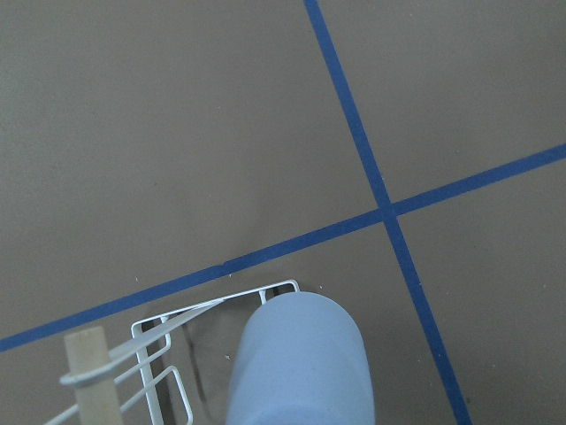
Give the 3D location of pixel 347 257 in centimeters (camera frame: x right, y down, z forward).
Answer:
(4.9, 3.3, 31.4)

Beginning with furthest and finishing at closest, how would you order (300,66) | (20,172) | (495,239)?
(20,172)
(300,66)
(495,239)

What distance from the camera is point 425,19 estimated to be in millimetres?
317

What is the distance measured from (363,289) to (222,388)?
0.437 feet

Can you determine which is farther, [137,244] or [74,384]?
[137,244]

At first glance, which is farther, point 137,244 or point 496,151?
point 137,244

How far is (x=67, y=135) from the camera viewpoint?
1.149 feet

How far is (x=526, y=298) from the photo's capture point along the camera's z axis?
11.69 inches

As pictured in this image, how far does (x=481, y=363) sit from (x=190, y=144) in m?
0.278

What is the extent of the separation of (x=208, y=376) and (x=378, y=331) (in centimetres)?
13.6

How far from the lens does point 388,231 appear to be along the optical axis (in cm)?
31.1

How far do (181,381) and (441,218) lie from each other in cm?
23.7

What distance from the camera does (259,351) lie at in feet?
0.495

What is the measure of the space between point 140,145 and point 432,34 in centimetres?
24.9

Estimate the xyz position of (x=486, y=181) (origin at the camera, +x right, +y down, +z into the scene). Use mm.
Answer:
(152, -24, 305)

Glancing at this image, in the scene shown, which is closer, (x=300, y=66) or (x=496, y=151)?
(x=496, y=151)

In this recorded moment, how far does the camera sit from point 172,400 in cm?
32.3

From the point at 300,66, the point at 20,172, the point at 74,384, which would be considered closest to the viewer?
the point at 74,384

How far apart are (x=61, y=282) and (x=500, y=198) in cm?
35.5

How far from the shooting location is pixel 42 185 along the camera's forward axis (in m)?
0.350

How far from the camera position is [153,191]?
1.107ft

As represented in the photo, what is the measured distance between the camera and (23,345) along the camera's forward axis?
13.54 inches

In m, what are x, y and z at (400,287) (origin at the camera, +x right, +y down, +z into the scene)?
(0.088, 0.055, 0.308)
